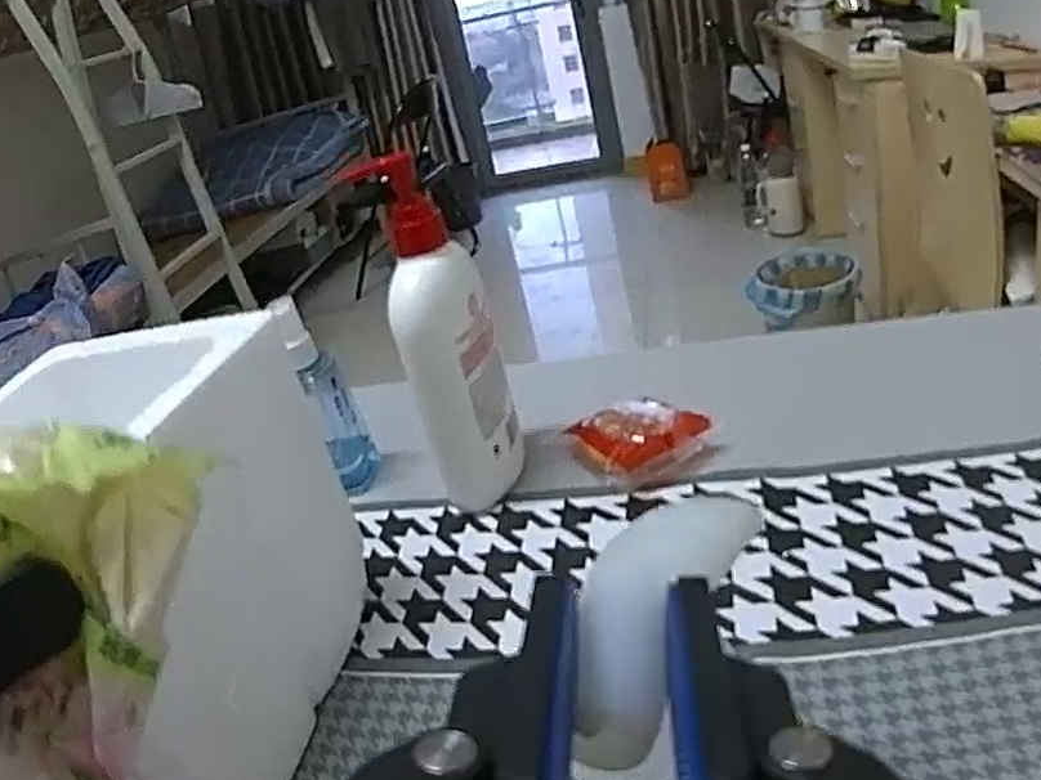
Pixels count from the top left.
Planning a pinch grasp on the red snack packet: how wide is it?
75 mm
